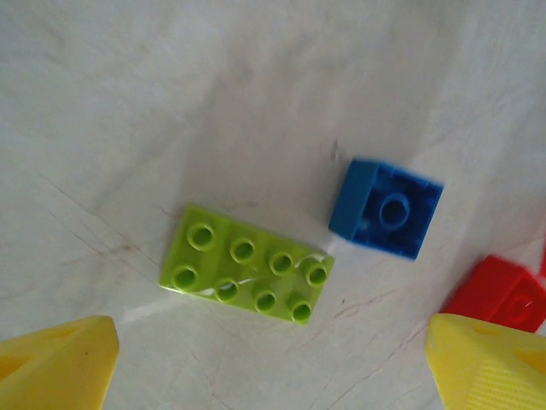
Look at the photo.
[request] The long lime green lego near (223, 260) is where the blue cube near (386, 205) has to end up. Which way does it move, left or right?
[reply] Left.
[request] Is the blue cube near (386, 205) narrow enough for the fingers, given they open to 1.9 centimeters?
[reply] No.
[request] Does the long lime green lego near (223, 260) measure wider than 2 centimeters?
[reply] Yes.
